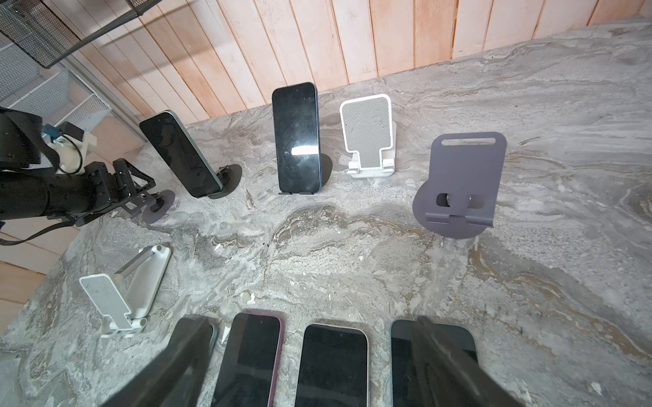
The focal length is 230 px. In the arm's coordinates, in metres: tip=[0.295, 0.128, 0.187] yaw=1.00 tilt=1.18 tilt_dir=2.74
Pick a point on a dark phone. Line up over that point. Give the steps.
Dark phone: at (252, 352)
Going straight down, the gripper lands at: (373, 365)
Offset right in the image ~ -0.132 m
Offset up in the image ~ 0.015 m
Image right, in the arm's axes = (cos(yaw), sin(yaw)) = (cos(1.00), sin(1.00)) = (0.540, 0.841)
Image up, in the arm's axes = (-sin(yaw), cos(yaw)) = (-0.841, 0.540)
Move = offset right * image right + offset up * image up = -0.132 * (0.540, 0.841) + 0.015 * (-0.841, 0.540) = (-0.084, -0.103) m
Target = tip + move = (0.295, 0.128) + (-0.084, -0.103) = (0.211, 0.025) m
Distance to move = sqrt((-0.084)**2 + (-0.103)**2) = 0.133 m
Lined up before moving (within 0.02 m)? 0.133 >= 0.02, so no
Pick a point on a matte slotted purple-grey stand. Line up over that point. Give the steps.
Matte slotted purple-grey stand: at (453, 204)
Going straight down, the gripper lands at: (373, 365)
Offset right in the image ~ 0.110 m
Offset up in the image ~ 0.119 m
Image right, in the arm's axes = (cos(yaw), sin(yaw)) = (cos(1.00), sin(1.00)) = (0.540, 0.841)
Image up, in the arm's axes = (-sin(yaw), cos(yaw)) = (-0.841, 0.540)
Move = offset right * image right + offset up * image up = 0.110 * (0.540, 0.841) + 0.119 * (-0.841, 0.540) = (-0.041, 0.157) m
Target = tip + move = (0.295, 0.128) + (-0.041, 0.157) = (0.254, 0.285) m
Distance to move = sqrt((-0.041)**2 + 0.157**2) = 0.162 m
Lined up before moving (within 0.02 m)? 0.162 >= 0.02, so no
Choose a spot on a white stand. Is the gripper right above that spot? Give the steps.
White stand: at (125, 307)
Going straight down, the gripper lands at: (373, 365)
Offset right in the image ~ -0.332 m
Offset up in the image ~ 0.073 m
Image right, in the arm's axes = (cos(yaw), sin(yaw)) = (cos(1.00), sin(1.00)) = (0.540, 0.841)
Image up, in the arm's axes = (-sin(yaw), cos(yaw)) = (-0.841, 0.540)
Move = offset right * image right + offset up * image up = -0.332 * (0.540, 0.841) + 0.073 * (-0.841, 0.540) = (-0.241, -0.240) m
Target = tip + move = (0.295, 0.128) + (-0.241, -0.240) = (0.054, -0.112) m
Distance to move = sqrt((-0.241)**2 + (-0.240)**2) = 0.340 m
Lined up (within 0.02 m)? 0.340 >= 0.02, so no
